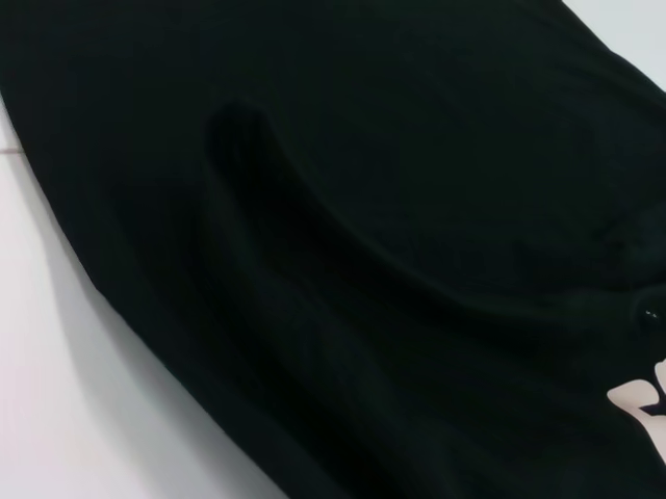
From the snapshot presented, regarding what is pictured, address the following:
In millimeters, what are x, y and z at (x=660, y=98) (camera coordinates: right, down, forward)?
(279, -129, 534)

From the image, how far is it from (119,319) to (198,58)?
18.8 cm

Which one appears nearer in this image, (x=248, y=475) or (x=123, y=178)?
(x=248, y=475)

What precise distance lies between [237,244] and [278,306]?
1.42 inches

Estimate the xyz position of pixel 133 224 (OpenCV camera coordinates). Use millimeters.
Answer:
(-84, -13, 279)

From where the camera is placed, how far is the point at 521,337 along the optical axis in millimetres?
312

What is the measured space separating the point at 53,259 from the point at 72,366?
0.172 ft

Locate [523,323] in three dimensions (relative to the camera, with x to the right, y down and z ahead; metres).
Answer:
(0.097, 0.035, 0.312)

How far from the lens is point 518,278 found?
34.7 cm

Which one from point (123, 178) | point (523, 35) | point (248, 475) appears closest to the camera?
point (248, 475)

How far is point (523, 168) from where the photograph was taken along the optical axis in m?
0.41

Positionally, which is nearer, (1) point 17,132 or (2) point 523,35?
(1) point 17,132

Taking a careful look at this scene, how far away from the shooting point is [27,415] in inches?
8.25

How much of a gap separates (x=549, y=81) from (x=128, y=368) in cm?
40.9

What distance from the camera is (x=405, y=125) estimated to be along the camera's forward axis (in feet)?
1.33

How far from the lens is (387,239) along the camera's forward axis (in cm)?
33.1

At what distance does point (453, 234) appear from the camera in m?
0.35

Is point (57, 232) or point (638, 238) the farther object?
point (638, 238)

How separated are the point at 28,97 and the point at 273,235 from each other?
0.447ft

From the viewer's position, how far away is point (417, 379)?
28.3cm

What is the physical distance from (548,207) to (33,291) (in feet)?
0.97

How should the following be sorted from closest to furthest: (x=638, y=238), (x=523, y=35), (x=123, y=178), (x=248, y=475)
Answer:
(x=248, y=475)
(x=123, y=178)
(x=638, y=238)
(x=523, y=35)

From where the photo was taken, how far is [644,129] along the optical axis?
0.50m
